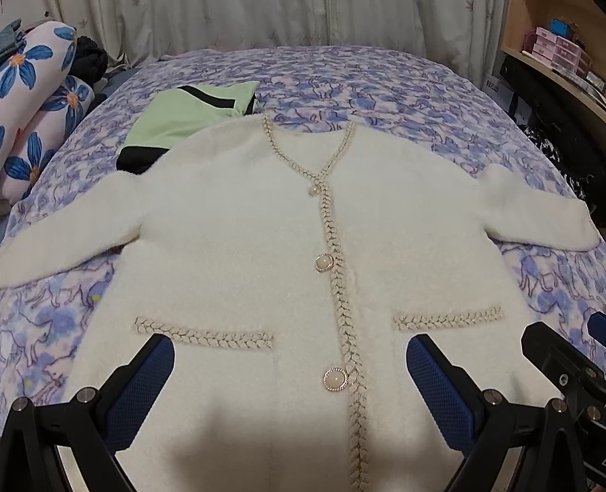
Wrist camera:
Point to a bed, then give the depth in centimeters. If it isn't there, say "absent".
(380, 84), 71 centimeters
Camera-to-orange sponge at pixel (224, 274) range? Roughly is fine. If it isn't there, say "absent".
absent
